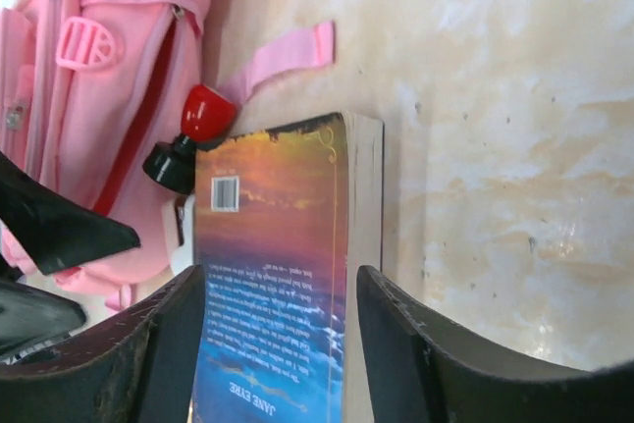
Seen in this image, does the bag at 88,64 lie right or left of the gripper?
left
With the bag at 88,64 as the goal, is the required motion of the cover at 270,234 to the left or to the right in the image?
left
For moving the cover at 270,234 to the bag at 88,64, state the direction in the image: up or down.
up
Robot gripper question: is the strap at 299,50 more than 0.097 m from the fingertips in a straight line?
yes
